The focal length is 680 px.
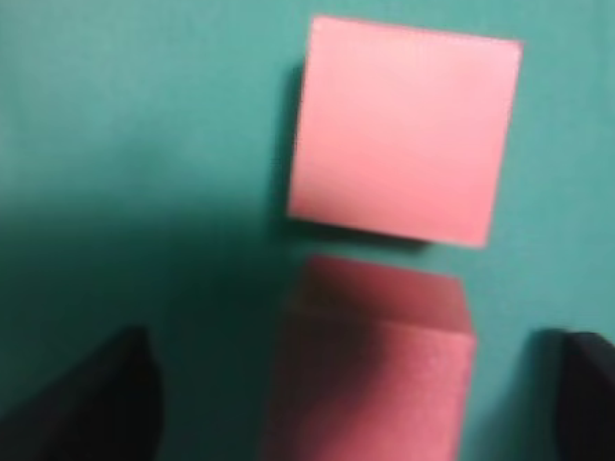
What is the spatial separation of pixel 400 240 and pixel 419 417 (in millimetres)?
36

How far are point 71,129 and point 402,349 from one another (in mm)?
79

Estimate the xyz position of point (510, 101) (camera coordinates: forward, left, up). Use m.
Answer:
(0.095, -0.029, 0.019)

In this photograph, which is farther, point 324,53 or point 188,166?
point 188,166

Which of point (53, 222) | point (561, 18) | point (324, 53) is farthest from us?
point (53, 222)

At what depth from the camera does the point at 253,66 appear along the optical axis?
12.9cm

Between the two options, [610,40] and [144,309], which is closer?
[610,40]

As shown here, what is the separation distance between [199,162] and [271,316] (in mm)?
34

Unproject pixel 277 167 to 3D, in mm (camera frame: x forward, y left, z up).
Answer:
(132, 6, 12)

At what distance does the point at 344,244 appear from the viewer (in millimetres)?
133

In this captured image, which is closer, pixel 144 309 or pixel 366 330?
pixel 366 330

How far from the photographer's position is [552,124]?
0.12m

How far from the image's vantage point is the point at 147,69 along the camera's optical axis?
13.3 cm

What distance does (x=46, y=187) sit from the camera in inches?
5.53

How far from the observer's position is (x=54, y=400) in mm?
94

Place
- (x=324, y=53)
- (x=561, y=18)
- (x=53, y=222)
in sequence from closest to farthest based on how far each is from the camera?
(x=324, y=53) < (x=561, y=18) < (x=53, y=222)

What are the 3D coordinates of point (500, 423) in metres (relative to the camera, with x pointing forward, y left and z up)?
(0.136, -0.038, -0.038)

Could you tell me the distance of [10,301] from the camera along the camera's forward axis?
0.15 meters

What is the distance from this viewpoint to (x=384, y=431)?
10.8 centimetres

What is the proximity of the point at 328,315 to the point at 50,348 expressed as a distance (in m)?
0.07

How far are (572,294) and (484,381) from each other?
24 mm

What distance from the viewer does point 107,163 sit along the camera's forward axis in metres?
0.14
